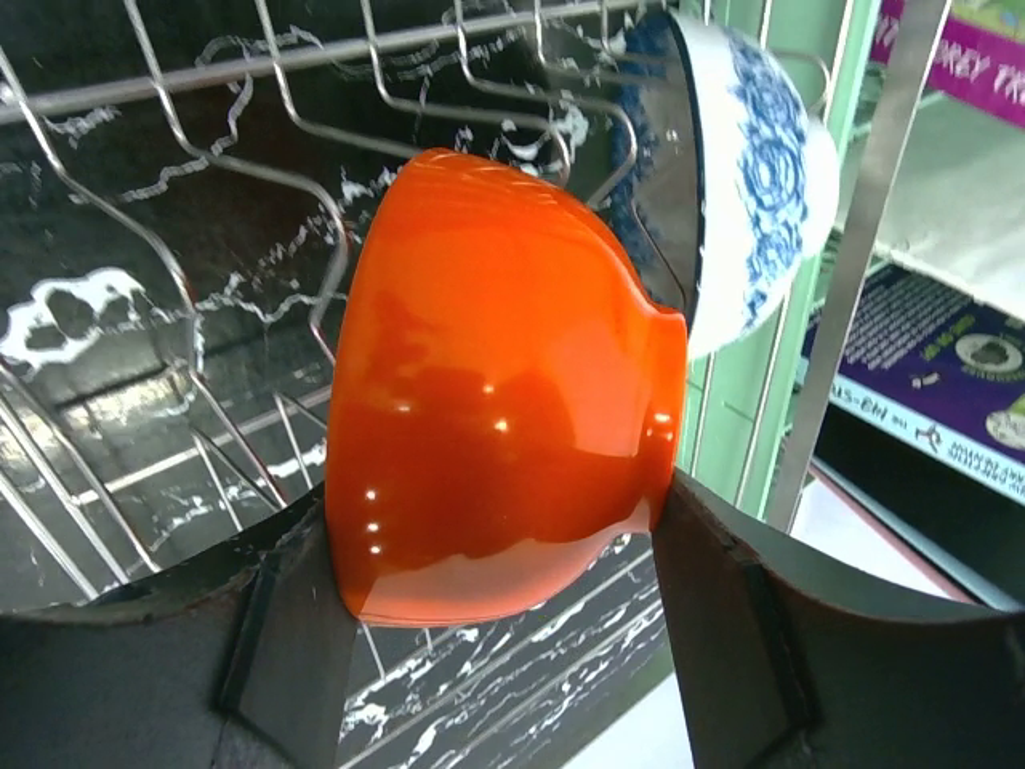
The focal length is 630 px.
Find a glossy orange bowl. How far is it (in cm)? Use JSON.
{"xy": [506, 399], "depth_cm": 10.4}
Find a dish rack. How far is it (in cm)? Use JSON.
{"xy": [742, 388], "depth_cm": 34.5}
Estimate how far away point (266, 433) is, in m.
0.26
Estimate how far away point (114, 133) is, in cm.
17.9
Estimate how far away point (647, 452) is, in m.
0.12
